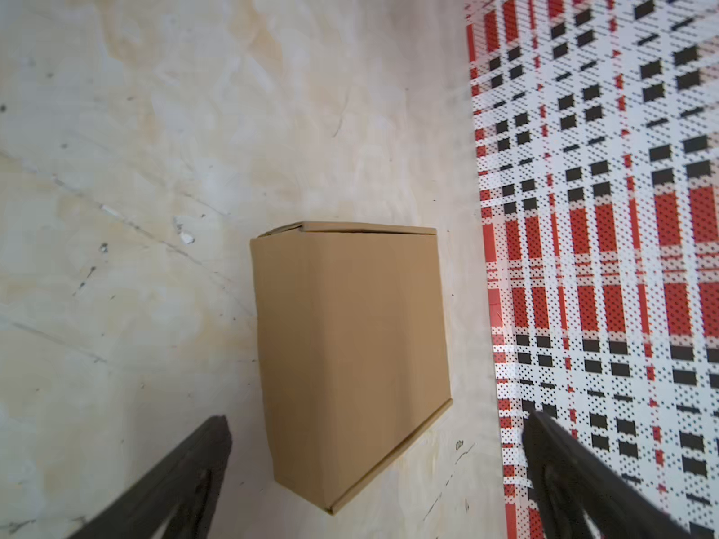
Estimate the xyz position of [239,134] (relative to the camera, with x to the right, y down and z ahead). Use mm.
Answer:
(-77, -82, 198)

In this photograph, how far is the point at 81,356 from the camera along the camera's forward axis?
138 millimetres

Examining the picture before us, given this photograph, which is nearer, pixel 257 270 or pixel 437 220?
pixel 257 270

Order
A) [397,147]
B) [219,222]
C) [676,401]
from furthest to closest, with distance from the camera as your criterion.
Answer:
[676,401] → [397,147] → [219,222]

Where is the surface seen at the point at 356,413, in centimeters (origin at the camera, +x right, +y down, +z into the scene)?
(-0.2, 8.1, 18.5)

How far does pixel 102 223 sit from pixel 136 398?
7.9 cm

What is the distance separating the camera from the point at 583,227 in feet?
1.514

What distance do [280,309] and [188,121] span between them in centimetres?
11.4

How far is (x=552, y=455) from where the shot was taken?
80mm

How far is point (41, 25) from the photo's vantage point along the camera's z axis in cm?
13.4

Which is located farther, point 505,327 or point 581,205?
point 505,327

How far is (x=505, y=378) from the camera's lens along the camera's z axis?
55.4cm

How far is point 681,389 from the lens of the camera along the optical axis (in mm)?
393

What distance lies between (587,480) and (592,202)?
1.685 ft

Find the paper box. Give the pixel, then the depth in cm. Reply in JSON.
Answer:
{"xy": [352, 355], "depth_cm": 18.7}

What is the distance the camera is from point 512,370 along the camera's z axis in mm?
548

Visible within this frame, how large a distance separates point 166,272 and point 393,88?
11.51 inches

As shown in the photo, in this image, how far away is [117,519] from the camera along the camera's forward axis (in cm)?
5.9
